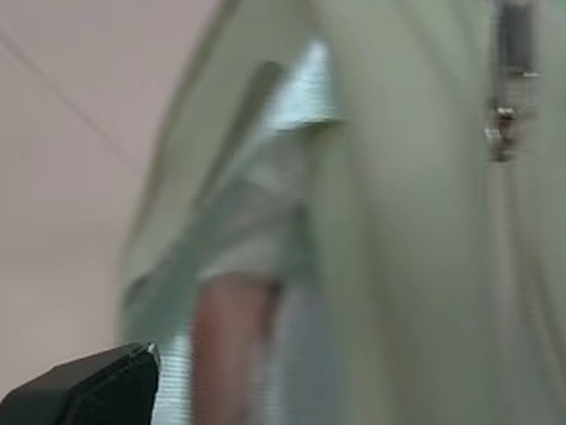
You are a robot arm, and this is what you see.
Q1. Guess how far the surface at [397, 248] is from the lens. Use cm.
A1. Close to 11.0 cm.

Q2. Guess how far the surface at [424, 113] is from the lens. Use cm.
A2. Close to 12.2 cm.

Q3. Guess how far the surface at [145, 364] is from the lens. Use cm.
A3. Close to 10.3 cm.

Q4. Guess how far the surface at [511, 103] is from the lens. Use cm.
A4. Close to 13.6 cm.

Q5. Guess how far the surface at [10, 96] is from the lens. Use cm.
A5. Close to 31.2 cm.

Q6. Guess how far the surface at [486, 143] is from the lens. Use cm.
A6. Close to 12.7 cm.

